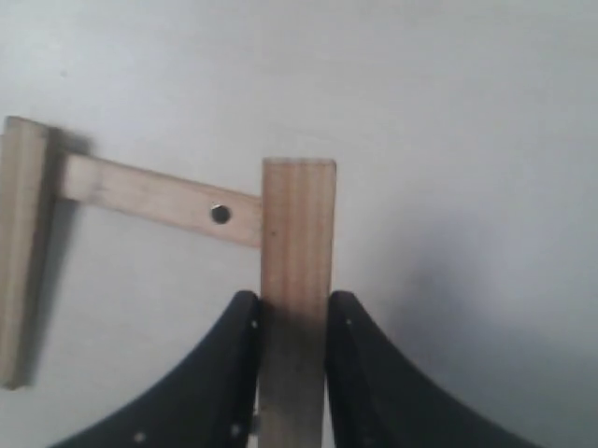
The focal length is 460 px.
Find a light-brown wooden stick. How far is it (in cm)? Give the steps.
Pixel: (300, 187)
Opposite edges: (263, 303), (326, 304)
Apparent span = √((326 - 263)² + (304 - 303)²) = 63 px
Real span ≈ 1.4 cm
Depth = focal length × real span / apparent span = 460 × 1.4 / 63 = 10.2 cm
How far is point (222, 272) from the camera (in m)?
0.18
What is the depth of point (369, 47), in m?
0.17
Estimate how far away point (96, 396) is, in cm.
18.4
